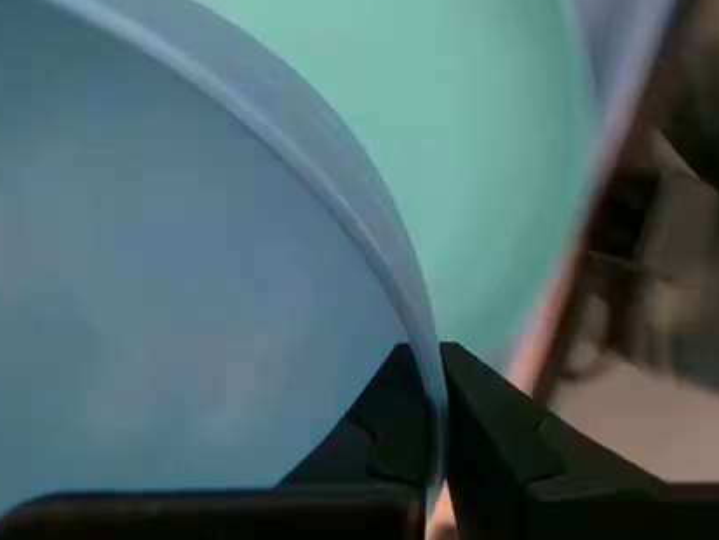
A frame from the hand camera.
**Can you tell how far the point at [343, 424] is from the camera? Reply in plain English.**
Relative to the camera, the point at [343, 424] sits at a depth of 0.073 metres.

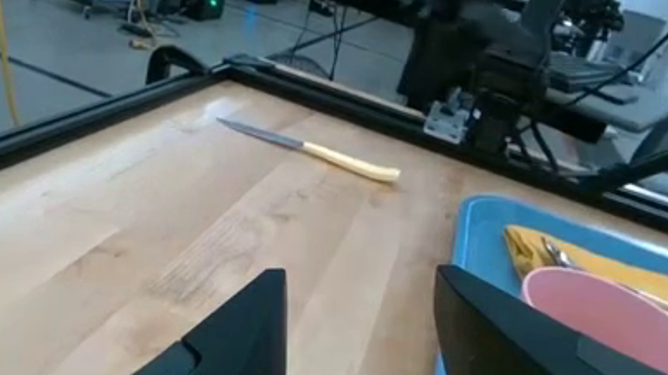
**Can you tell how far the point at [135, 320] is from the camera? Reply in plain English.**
Relative to the camera, the point at [135, 320] sits at a depth of 0.318 metres.

